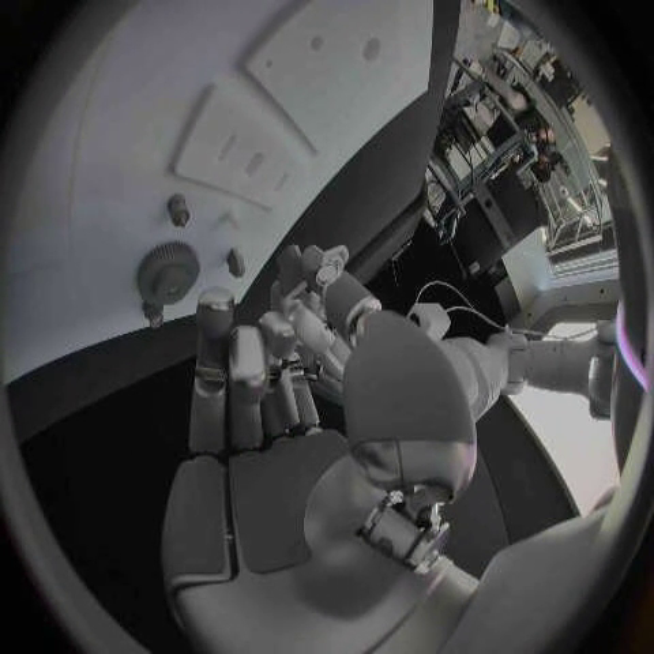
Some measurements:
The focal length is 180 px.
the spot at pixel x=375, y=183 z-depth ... 11.0 inches
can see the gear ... yes
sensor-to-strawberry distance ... no strawberry in view
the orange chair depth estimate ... not in the image
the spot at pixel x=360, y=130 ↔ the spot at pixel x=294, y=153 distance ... 3.2 inches
